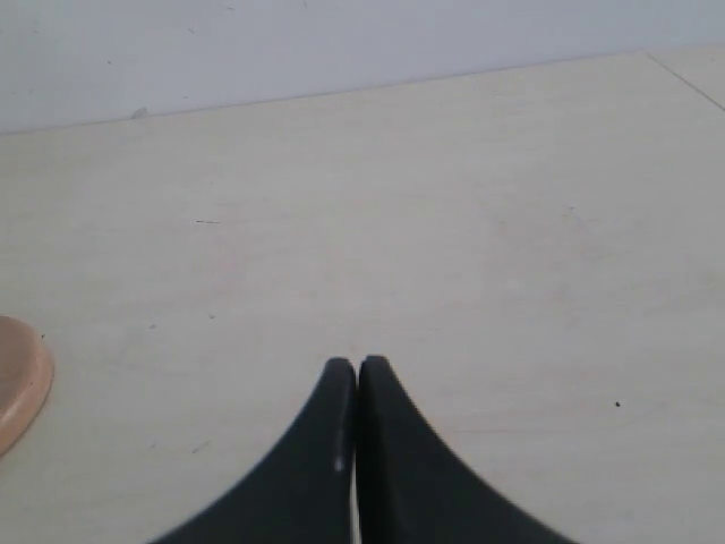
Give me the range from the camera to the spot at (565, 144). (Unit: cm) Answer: roughly 50.3 cm
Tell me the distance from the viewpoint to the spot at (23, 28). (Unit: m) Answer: roughly 0.582 m
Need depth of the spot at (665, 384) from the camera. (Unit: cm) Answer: roughly 29.5 cm
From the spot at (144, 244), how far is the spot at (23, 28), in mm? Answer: roughly 314 mm
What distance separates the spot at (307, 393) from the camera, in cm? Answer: roughly 31.6 cm
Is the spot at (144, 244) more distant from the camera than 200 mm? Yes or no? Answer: yes
